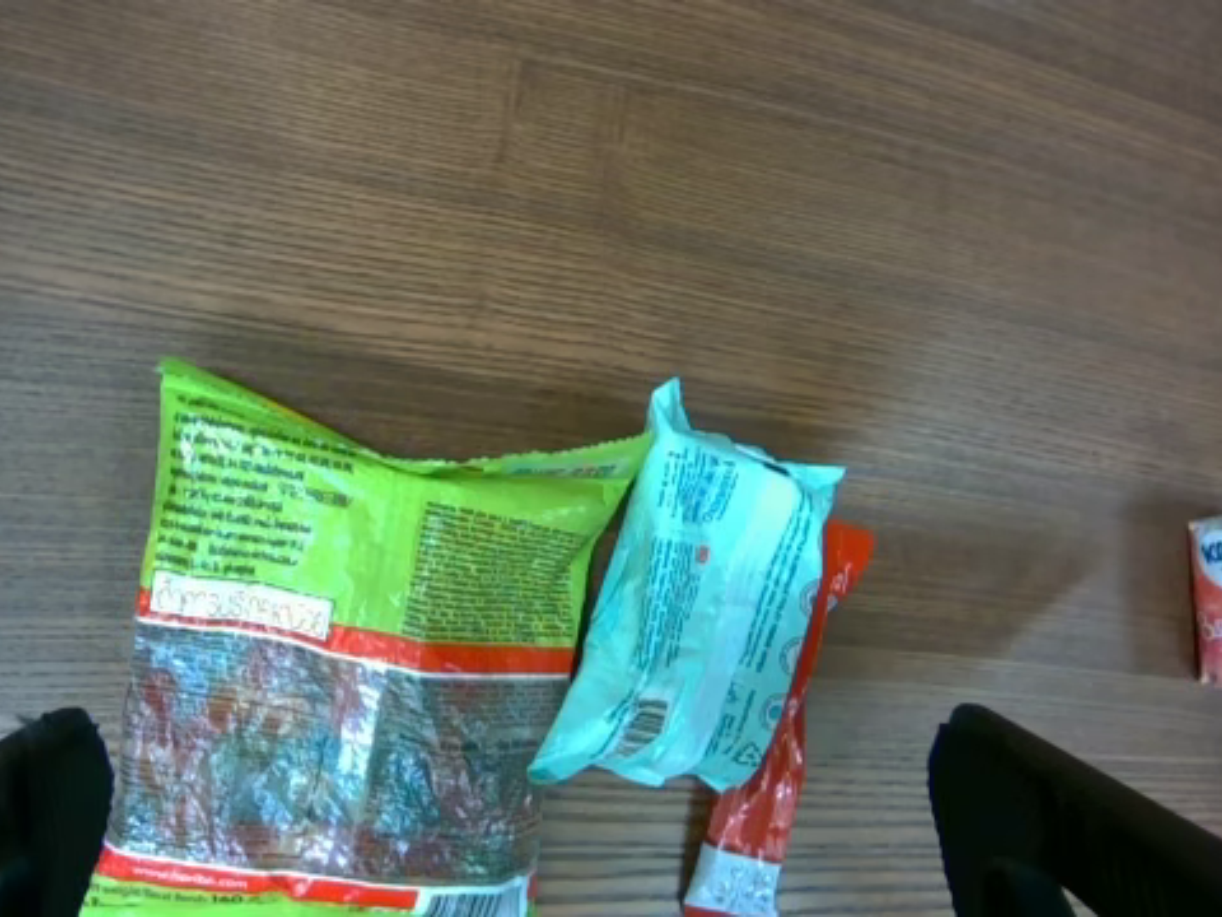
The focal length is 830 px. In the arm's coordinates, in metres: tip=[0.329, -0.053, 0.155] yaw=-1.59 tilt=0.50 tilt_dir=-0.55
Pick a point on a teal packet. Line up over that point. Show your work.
Teal packet: at (670, 711)
Spot straight below the gripper: (388, 564)
Gap right in the picture ≈ 0.084 m
Gap up in the picture ≈ -0.046 m
Picture right, in the arm's axes = (cos(yaw), sin(yaw)) = (cos(-1.59), sin(-1.59)) = (-0.019, -1.000)
Picture up, in the arm's axes = (-sin(yaw), cos(yaw)) = (1.000, -0.019)
Move = gap right × picture right + gap up × picture up = 0.084 × (-0.019, -1.000) + (-0.046) × (1.000, -0.019) = (-0.048, -0.083) m
Target = tip + move = (0.329, -0.053) + (-0.048, -0.083) = (0.281, -0.136) m
Distance to move = √((-0.048)² + (-0.083)²) = 0.096 m
Lined up before moving (within 0.02 m)? 0.096 ≥ 0.02, so no
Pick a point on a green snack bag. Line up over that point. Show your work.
Green snack bag: at (360, 597)
Spot straight below the gripper: (388, 564)
Gap right in the picture ≈ -0.008 m
Gap up in the picture ≈ -0.009 m
Picture right, in the arm's axes = (cos(yaw), sin(yaw)) = (cos(-1.59), sin(-1.59)) = (-0.019, -1.000)
Picture up, in the arm's axes = (-sin(yaw), cos(yaw)) = (1.000, -0.019)
Move = gap right × picture right + gap up × picture up = -0.008 × (-0.019, -1.000) + (-0.009) × (1.000, -0.019) = (-0.009, 0.008) m
Target = tip + move = (0.329, -0.053) + (-0.009, 0.008) = (0.320, -0.045) m
Distance to move = √((-0.009)² + 0.008²) = 0.012 m
Lined up before moving (within 0.02 m)? 0.012 < 0.02, so yes
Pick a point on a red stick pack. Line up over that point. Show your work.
Red stick pack: at (752, 826)
Spot straight below the gripper: (388, 564)
Gap right in the picture ≈ 0.126 m
Gap up in the picture ≈ -0.097 m
Picture right, in the arm's axes = (cos(yaw), sin(yaw)) = (cos(-1.59), sin(-1.59)) = (-0.019, -1.000)
Picture up, in the arm's axes = (-sin(yaw), cos(yaw)) = (1.000, -0.019)
Move = gap right × picture right + gap up × picture up = 0.126 × (-0.019, -1.000) + (-0.097) × (1.000, -0.019) = (-0.099, -0.124) m
Target = tip + move = (0.329, -0.053) + (-0.099, -0.124) = (0.230, -0.177) m
Distance to move = √((-0.099)² + (-0.124)²) = 0.159 m
Lined up before moving (within 0.02 m)? 0.159 ≥ 0.02, so no
